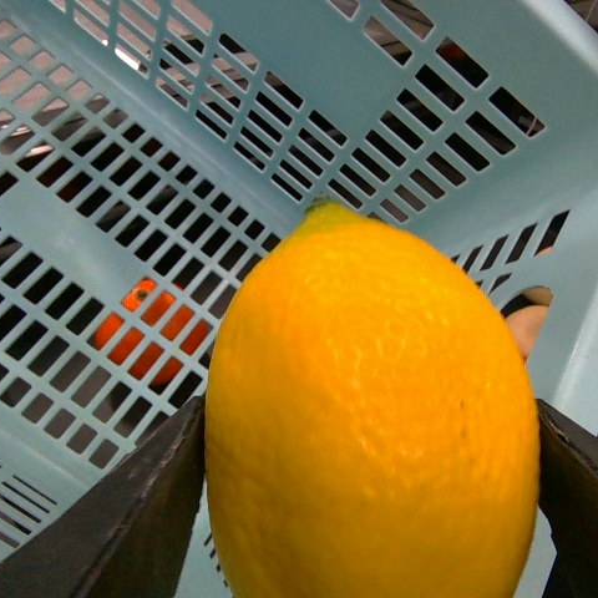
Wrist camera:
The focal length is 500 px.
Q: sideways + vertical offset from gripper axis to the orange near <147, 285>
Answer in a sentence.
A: To line the gripper up with the orange near <147, 285> in its own frame, it should move 11.5 cm to the left and 7.2 cm down.
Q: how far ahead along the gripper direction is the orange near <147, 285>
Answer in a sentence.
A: The axial distance from the jaws to the orange near <147, 285> is 19.3 cm.
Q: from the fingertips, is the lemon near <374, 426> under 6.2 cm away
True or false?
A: True.
